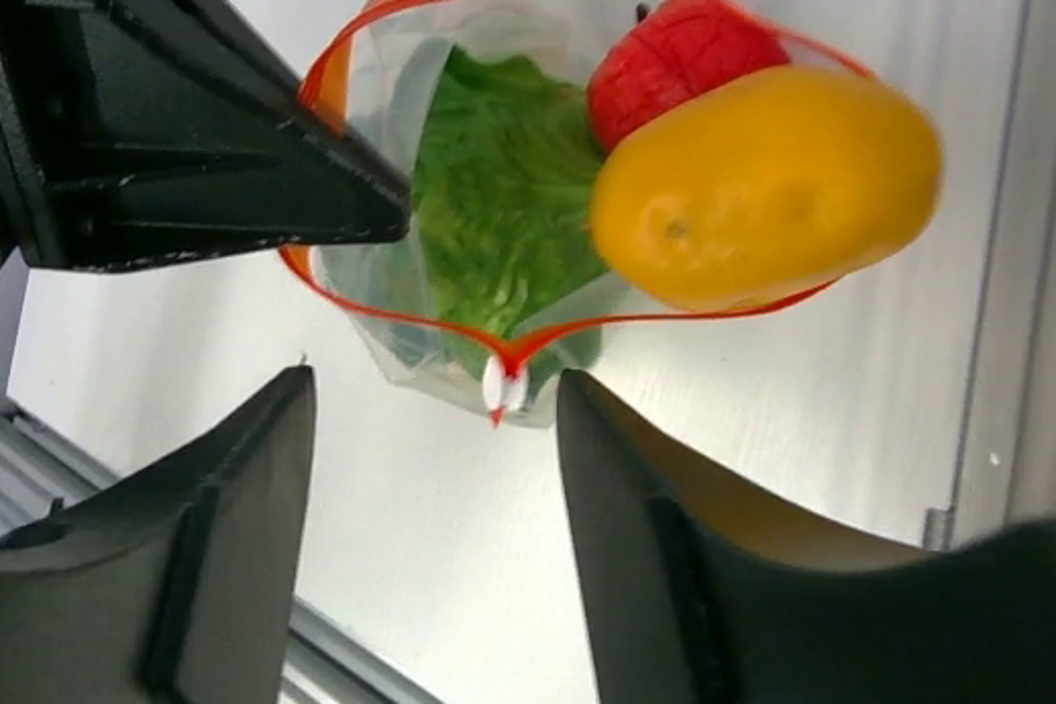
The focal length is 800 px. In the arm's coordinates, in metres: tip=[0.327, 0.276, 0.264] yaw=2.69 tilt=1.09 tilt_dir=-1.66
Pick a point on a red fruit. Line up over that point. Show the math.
Red fruit: pixel (679, 66)
Where the gripper would land: (757, 375)
Offset right in the image: about 0.015 m, after correcting for the viewing angle (in raw pixels, the point is left of the landing spot)
Offset up in the image: about 0.095 m
Image right, in the arm's axes = (cos(yaw), sin(yaw)) = (cos(2.69), sin(2.69)) = (-0.900, 0.436)
Image up, in the arm's axes = (-sin(yaw), cos(yaw)) = (-0.436, -0.900)
Move = offset right * image right + offset up * image up = 0.015 * (-0.900, 0.436) + 0.095 * (-0.436, -0.900) = (-0.055, -0.079) m
Target = tip + move = (0.327, 0.276) + (-0.055, -0.079) = (0.272, 0.197) m
Length of the move = sqrt((-0.055)^2 + (-0.079)^2) = 0.096 m
Already lined up (within 0.02 m)? 0.096 >= 0.02, so no
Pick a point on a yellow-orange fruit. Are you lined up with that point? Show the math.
Yellow-orange fruit: pixel (765, 184)
Where the gripper would land: (757, 375)
Offset right in the image: about 0.047 m
Offset up in the image: about 0.045 m
Image right, in the arm's axes = (cos(yaw), sin(yaw)) = (cos(2.69), sin(2.69)) = (-0.900, 0.436)
Image up, in the arm's axes = (-sin(yaw), cos(yaw)) = (-0.436, -0.900)
Move = offset right * image right + offset up * image up = 0.047 * (-0.900, 0.436) + 0.045 * (-0.436, -0.900) = (-0.062, -0.020) m
Target = tip + move = (0.327, 0.276) + (-0.062, -0.020) = (0.265, 0.256) m
Length of the move = sqrt((-0.062)^2 + (-0.020)^2) = 0.065 m
Lined up (within 0.02 m)? 0.065 >= 0.02, so no
